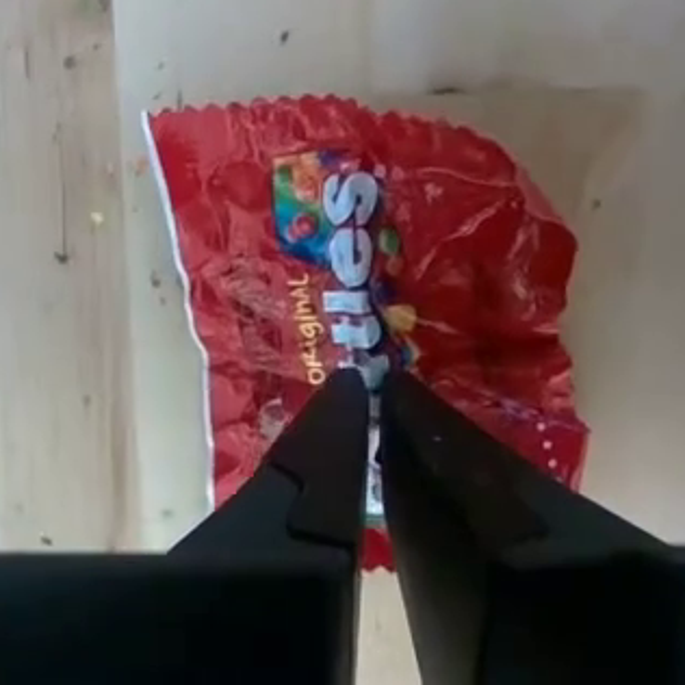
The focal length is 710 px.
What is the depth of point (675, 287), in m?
0.113
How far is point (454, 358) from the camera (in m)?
0.112
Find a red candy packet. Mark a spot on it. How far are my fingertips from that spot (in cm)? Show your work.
Where the fingertips would meet: at (388, 411), depth ~ 10.9 cm
Red candy packet: at (373, 241), depth ~ 11.0 cm
Forward = object depth - fingertip depth = 11.0 - 10.9 = 0.1 cm
Right of the fingertips ~ -0.2 cm
Down from the fingertips ~ -2.6 cm
Total distance = sqrt(forward**2 + right**2 + down**2) = sqrt(0.1**2 + (-0.2)**2 + (-2.6)**2) = 2.6 cm
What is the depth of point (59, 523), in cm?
14.1
